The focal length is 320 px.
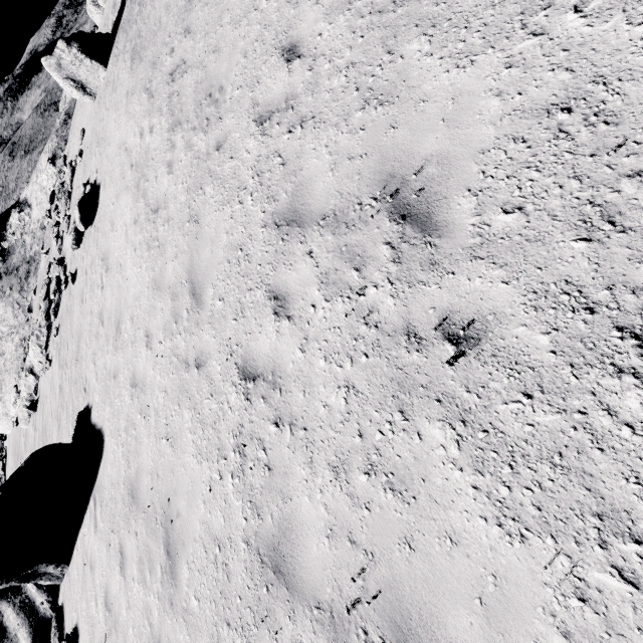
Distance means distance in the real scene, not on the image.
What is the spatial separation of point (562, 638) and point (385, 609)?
129 cm

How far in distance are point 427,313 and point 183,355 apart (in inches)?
176

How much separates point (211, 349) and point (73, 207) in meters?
17.5

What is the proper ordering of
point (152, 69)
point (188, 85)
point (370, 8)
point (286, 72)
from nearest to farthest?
point (370, 8) → point (286, 72) → point (188, 85) → point (152, 69)

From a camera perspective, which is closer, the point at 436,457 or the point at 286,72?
the point at 436,457

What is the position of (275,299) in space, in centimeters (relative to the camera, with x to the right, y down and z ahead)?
(-61, -29, 432)

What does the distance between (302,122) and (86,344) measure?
32.7ft

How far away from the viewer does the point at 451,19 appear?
3.42 metres

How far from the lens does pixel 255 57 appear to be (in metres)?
5.91

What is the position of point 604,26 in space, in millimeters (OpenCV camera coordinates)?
(2228, -2323, 2533)

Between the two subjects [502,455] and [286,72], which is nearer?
[502,455]

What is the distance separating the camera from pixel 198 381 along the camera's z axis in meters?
5.25

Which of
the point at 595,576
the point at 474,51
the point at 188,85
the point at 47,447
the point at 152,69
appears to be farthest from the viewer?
the point at 152,69

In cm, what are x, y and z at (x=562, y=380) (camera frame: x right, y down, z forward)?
(172, 42, 229)

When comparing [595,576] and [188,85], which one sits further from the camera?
[188,85]

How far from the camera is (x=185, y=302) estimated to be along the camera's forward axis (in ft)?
19.8

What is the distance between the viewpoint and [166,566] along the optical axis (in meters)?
4.98

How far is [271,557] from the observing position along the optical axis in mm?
3600

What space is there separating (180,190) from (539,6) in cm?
660

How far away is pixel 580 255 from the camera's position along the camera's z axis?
7.75ft

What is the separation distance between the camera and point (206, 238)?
592 centimetres

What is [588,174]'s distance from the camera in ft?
7.95

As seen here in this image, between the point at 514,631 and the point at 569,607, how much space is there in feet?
1.37
